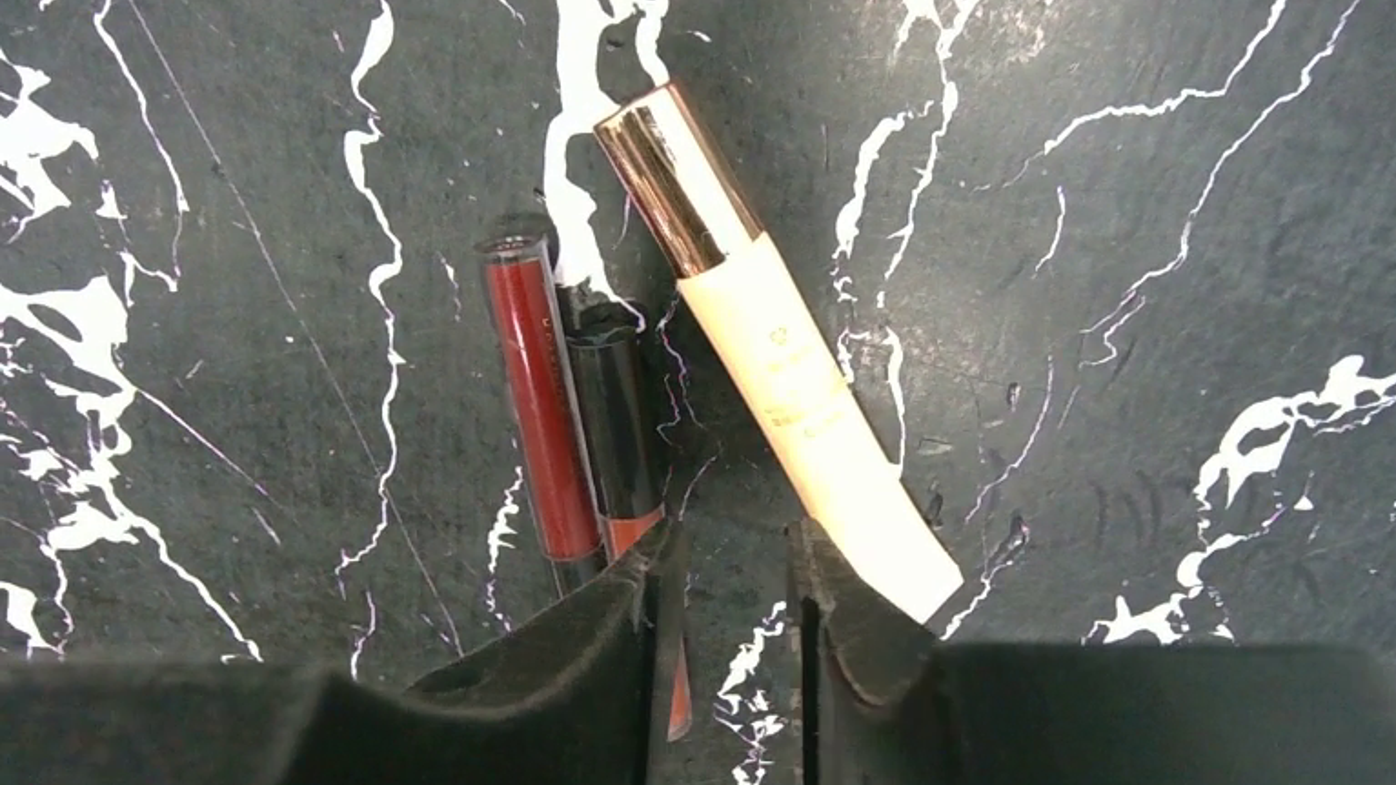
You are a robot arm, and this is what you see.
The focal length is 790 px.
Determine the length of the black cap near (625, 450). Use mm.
43
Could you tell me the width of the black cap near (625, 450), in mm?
14
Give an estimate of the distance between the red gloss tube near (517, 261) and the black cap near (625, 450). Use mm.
41
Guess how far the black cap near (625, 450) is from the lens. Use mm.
158
